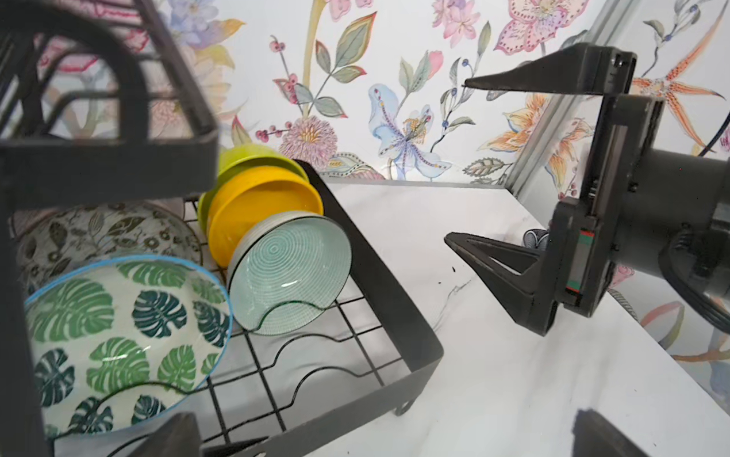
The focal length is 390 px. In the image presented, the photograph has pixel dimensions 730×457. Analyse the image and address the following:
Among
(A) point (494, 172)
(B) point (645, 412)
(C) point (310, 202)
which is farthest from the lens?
(A) point (494, 172)

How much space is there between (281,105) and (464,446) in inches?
17.74

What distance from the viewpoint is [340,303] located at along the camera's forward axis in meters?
0.393

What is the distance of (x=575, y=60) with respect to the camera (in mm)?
163

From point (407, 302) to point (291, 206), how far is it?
0.479 ft

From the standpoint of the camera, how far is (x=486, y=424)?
1.198 ft

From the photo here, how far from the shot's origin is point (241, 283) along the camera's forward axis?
0.350m

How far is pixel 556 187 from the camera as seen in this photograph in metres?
0.761

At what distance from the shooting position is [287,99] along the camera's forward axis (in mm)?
549

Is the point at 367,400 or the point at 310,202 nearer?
the point at 367,400

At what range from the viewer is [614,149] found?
0.540ft

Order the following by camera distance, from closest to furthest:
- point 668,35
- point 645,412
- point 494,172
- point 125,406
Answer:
point 125,406, point 645,412, point 668,35, point 494,172

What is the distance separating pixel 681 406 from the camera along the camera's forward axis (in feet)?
1.505

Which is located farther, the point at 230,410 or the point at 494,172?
the point at 494,172

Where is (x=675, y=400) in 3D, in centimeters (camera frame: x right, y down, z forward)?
(38.6, 19.9, 46.3)

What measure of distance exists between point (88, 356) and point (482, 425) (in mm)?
324

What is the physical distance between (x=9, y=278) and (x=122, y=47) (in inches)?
2.44

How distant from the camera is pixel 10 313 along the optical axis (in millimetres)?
108

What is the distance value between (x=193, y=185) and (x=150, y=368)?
23.2cm

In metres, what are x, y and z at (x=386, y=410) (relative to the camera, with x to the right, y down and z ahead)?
(0.018, 0.135, 0.313)

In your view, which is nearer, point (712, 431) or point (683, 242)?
point (683, 242)

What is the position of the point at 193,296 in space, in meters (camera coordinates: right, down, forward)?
(-0.124, 0.046, 0.293)

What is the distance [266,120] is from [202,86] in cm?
9.1
